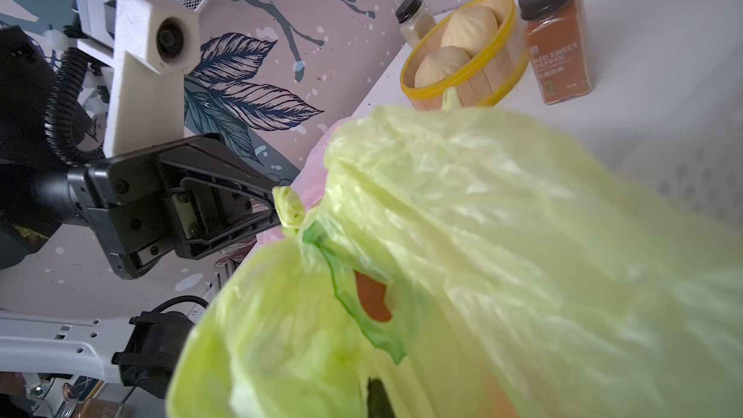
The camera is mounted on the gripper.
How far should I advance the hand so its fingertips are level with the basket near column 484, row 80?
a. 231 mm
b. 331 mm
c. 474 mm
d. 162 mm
b
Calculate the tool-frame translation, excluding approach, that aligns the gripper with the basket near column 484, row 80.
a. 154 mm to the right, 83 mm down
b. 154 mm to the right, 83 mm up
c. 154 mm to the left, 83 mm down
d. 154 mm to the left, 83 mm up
b
